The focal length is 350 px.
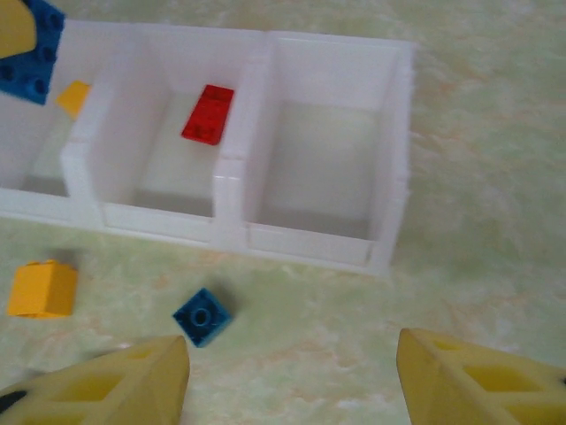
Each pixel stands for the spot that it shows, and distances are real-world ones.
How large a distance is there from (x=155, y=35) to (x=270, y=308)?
25.6 cm

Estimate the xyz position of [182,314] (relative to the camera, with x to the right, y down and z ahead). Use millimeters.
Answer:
(-79, 78, 264)

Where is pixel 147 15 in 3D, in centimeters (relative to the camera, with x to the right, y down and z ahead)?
(-17.2, -24.5, 42.4)

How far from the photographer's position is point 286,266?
0.959ft

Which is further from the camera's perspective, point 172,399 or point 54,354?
point 54,354

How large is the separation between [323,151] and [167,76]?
175 millimetres

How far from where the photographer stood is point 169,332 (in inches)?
10.97

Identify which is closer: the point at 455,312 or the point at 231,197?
the point at 231,197

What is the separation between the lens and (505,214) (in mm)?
295

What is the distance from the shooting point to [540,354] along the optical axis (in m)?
0.253

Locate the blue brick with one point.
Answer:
[41,55]

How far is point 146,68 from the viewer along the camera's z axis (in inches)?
12.42

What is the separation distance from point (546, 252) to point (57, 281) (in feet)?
1.317

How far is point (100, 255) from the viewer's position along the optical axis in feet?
1.012

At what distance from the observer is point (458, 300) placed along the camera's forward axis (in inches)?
10.70

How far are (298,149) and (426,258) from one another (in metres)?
0.151

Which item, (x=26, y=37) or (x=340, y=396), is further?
(x=340, y=396)

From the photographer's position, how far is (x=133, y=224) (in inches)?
10.86
